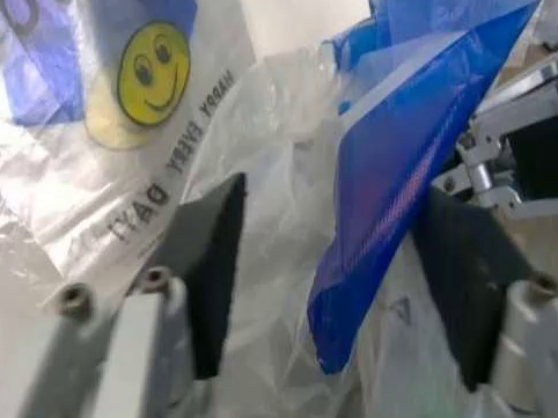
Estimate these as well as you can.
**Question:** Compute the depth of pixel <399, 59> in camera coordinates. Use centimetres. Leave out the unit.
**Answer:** 14.1

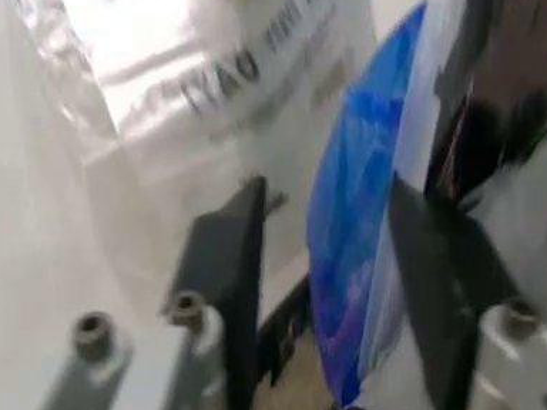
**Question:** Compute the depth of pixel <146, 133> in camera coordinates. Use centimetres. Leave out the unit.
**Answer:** 31.0

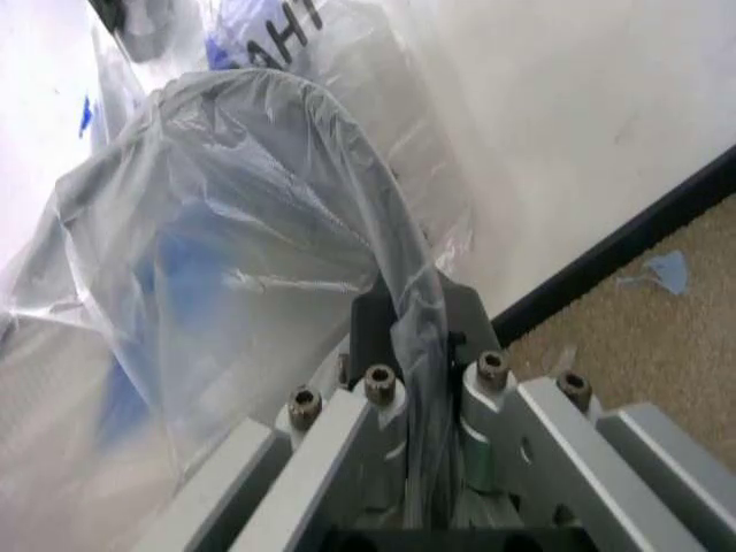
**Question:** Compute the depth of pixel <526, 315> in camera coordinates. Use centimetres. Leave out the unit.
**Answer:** 54.9

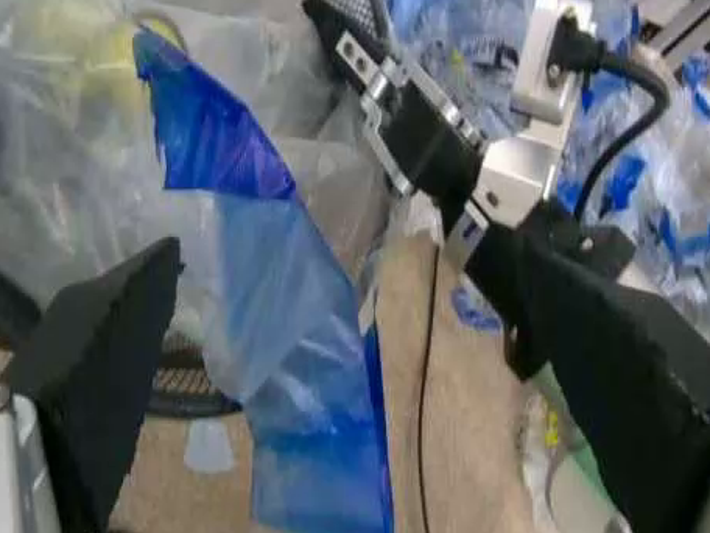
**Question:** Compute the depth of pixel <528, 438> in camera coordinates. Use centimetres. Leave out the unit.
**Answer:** 88.7

